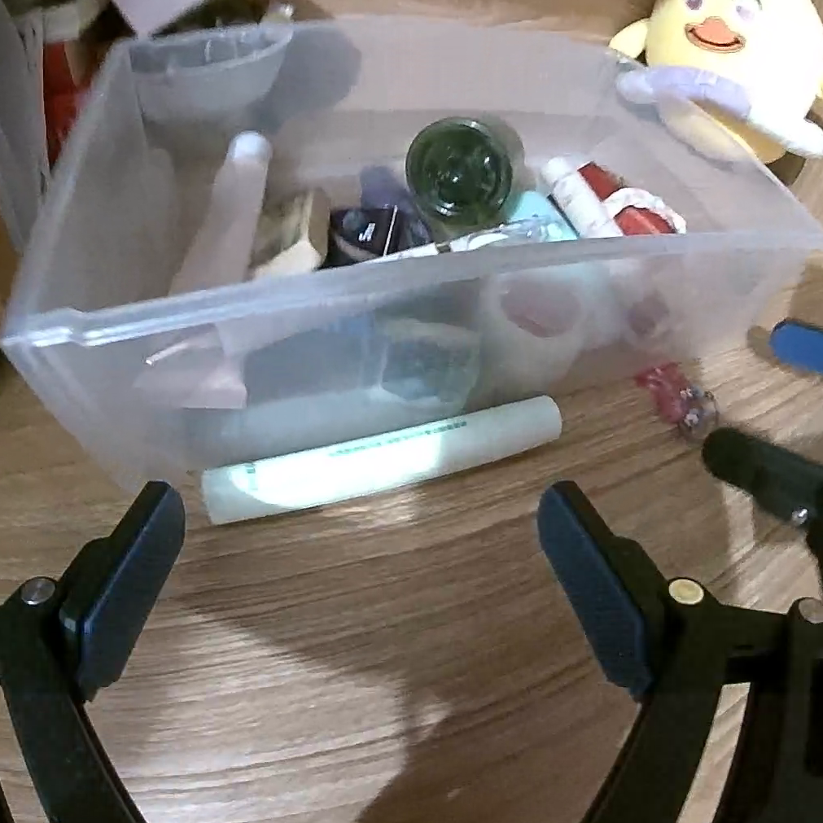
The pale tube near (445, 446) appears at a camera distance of fourteen centimetres.
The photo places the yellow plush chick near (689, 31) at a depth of twenty-four centimetres.
